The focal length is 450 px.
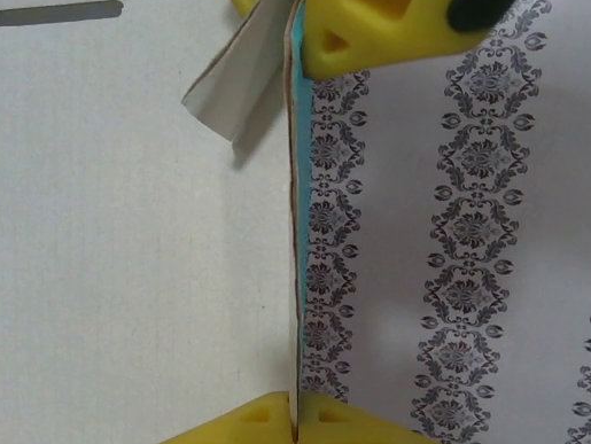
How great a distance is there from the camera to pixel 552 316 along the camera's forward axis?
378mm

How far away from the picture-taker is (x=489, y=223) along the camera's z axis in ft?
1.255

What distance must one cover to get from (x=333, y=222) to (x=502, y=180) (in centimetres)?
14.7

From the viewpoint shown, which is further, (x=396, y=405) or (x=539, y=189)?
(x=396, y=405)

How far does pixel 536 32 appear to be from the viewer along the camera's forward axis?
35.3cm

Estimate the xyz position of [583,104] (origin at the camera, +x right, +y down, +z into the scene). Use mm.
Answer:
(220, -89, 351)

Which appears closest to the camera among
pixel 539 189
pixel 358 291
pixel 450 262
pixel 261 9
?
pixel 261 9

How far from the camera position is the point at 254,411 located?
0.261 feet

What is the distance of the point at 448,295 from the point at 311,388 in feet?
0.552

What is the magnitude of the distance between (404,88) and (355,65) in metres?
0.334

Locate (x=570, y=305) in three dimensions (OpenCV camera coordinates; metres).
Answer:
(0.229, 0.070, 0.373)

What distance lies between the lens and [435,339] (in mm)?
411

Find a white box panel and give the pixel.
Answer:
(94,255)

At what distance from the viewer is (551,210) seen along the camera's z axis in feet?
1.206

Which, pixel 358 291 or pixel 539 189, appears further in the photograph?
pixel 358 291

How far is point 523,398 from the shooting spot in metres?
0.395

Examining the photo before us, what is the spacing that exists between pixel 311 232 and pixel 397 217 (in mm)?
80

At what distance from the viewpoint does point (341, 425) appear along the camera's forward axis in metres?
0.074
